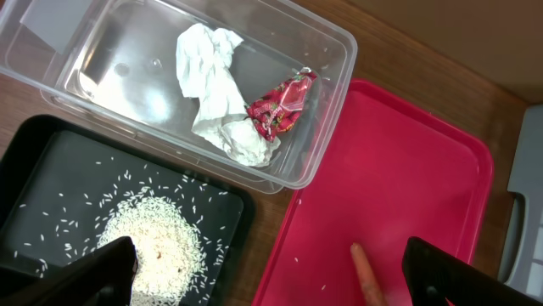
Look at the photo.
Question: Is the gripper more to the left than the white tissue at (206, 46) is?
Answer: no

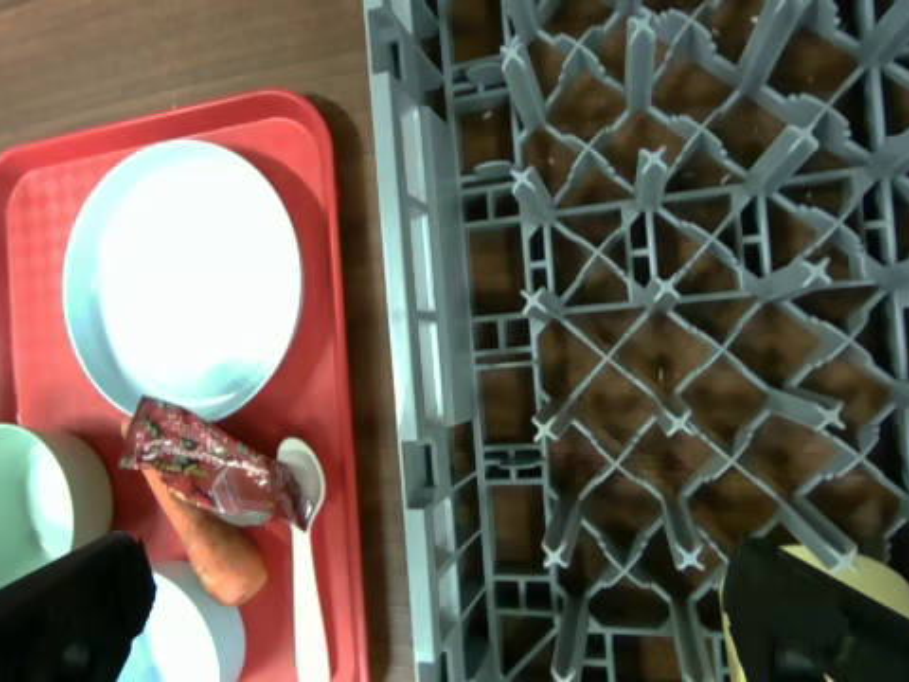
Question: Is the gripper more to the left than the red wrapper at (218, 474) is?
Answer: no

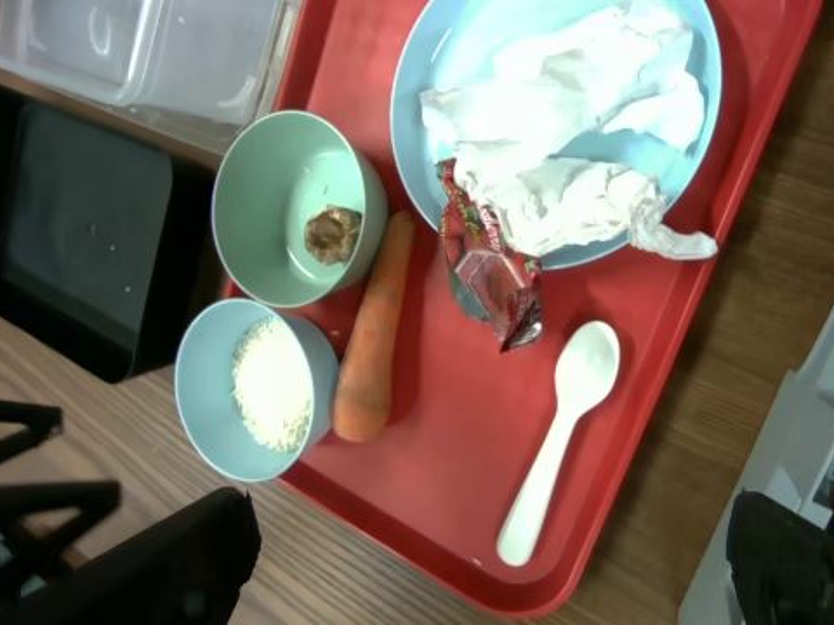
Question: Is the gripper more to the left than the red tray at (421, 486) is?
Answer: no

